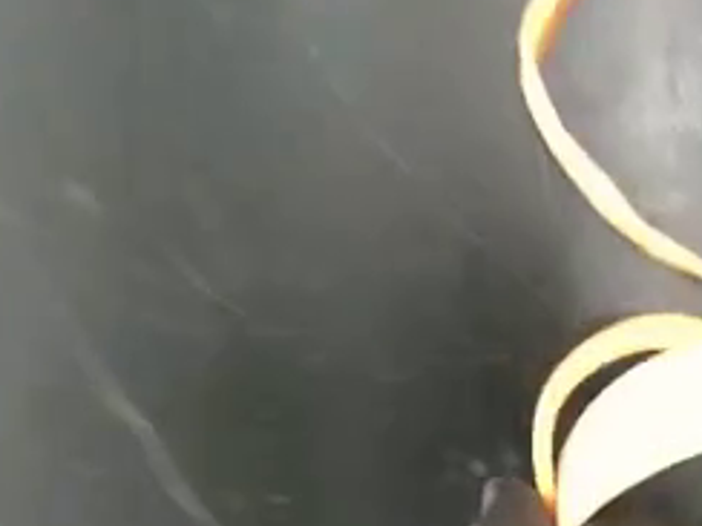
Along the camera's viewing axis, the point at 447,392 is 13.5 cm out.
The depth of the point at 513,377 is 13.3 cm.
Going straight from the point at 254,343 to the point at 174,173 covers 2.7 cm.
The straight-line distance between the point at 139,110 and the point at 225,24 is 1.8 cm.
